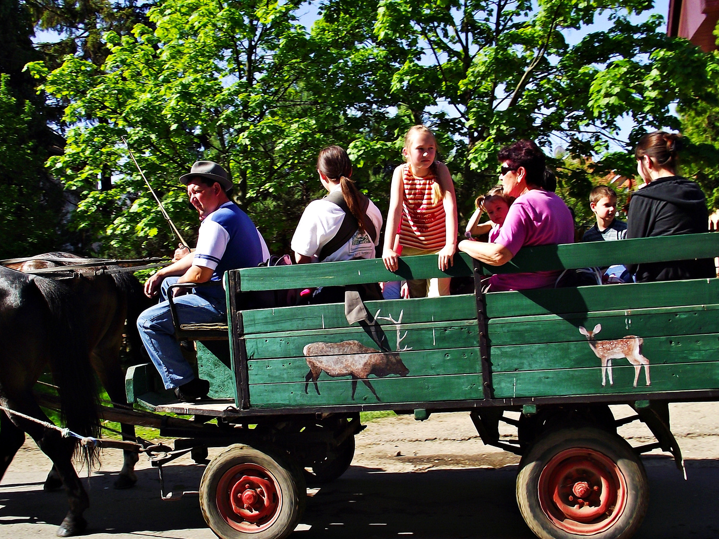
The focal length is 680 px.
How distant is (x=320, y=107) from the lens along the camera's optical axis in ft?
28.4

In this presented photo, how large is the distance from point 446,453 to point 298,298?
252 cm

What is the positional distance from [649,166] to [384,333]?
1818 millimetres

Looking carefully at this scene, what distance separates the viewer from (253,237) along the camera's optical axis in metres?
4.40

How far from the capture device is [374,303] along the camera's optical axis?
3.69 meters

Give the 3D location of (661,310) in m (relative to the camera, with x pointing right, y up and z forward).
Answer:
(1.51, -0.21, 3.37)

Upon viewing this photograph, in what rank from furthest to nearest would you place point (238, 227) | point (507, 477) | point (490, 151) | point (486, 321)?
point (490, 151) → point (507, 477) → point (238, 227) → point (486, 321)

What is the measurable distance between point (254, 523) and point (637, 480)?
7.09ft

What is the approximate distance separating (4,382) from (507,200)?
3.69 meters

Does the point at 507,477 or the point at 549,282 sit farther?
the point at 507,477

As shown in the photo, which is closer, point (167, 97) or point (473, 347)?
point (473, 347)

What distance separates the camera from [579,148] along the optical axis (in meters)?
8.99

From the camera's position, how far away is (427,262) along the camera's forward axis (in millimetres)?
3633

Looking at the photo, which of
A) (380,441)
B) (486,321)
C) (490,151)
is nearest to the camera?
(486,321)

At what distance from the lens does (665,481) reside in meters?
4.87

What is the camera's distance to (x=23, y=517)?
473 cm

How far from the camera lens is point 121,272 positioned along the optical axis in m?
5.43

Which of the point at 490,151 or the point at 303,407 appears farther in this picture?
the point at 490,151

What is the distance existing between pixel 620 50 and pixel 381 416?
549 centimetres

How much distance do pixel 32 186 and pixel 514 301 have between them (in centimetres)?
1046

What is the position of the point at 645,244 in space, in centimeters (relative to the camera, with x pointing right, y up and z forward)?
(144, 13, 339)

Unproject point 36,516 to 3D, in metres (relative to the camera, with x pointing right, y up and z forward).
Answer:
(-2.22, -1.70, 4.75)

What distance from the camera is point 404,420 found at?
7.14 meters
